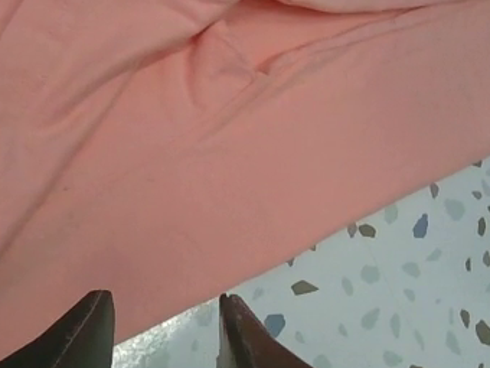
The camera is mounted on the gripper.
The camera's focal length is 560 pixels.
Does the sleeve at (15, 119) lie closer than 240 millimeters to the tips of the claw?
yes
